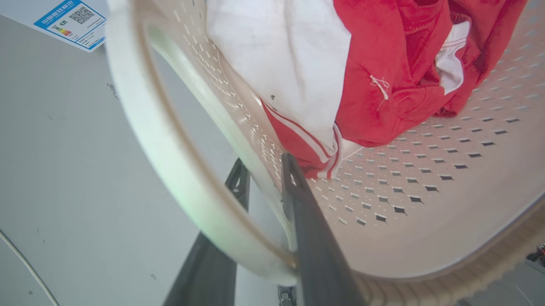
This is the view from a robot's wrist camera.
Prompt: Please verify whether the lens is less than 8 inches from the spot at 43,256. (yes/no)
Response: No

